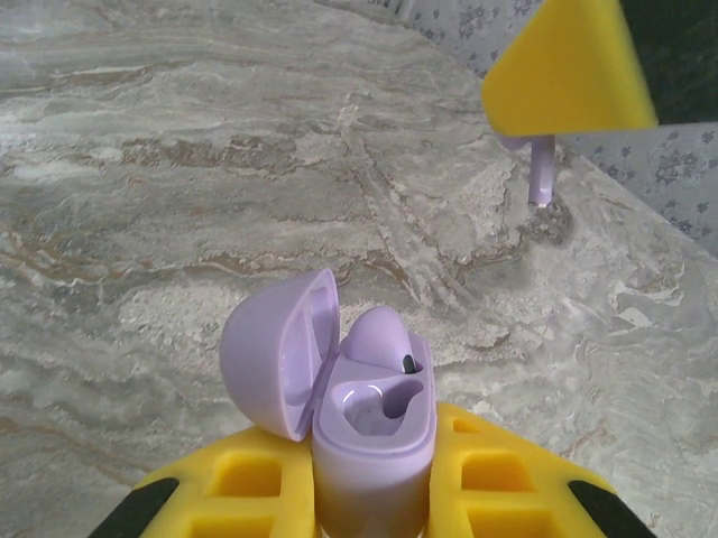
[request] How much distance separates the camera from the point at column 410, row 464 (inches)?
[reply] It's about 2.5in away.
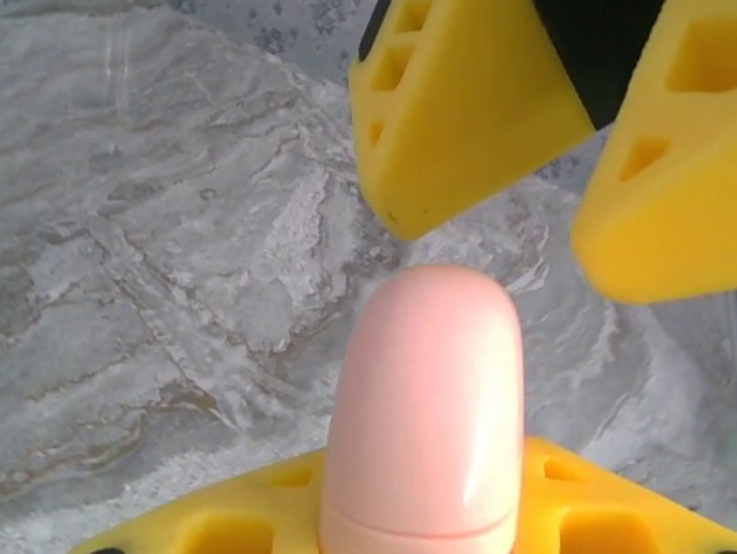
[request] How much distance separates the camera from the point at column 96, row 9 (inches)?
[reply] It's about 24.9in away.
